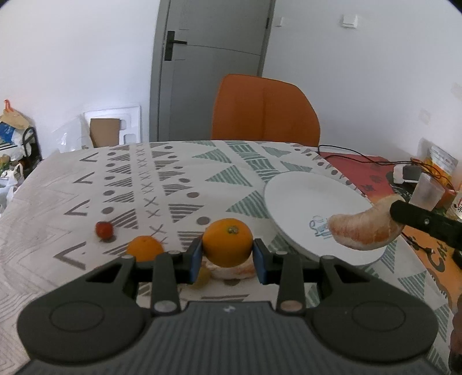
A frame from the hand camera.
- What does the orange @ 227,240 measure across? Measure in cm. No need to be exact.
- About 3 cm
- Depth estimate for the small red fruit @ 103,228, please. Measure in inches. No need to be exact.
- About 9 in
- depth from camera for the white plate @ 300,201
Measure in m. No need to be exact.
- About 0.33 m
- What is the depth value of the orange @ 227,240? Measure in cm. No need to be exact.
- About 14 cm
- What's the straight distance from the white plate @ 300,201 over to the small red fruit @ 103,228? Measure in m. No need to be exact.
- About 0.28 m
